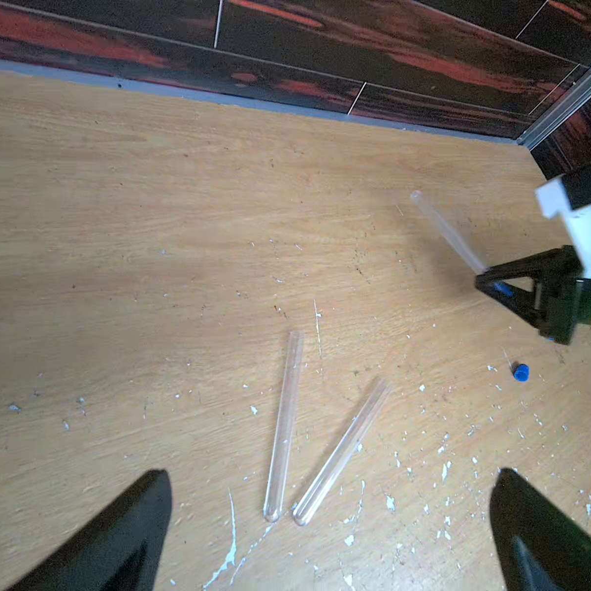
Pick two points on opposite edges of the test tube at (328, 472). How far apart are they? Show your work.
Physical size: about 15.0 cm
Edges: (297, 523), (387, 381)
Size in the image = sqrt((387 - 297)^2 + (523 - 381)^2) = 168 px
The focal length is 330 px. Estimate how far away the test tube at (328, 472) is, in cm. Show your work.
Distance = focal length * physical size / size in the image = 330 * 15.0 / 168 = 29.5 cm
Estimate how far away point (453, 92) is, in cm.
56.9
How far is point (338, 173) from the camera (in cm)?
45.7
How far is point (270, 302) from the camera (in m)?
0.338
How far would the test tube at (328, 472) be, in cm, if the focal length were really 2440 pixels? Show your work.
Distance = focal length * physical size / size in the image = 2440 * 15.0 / 168 = 217.9 cm
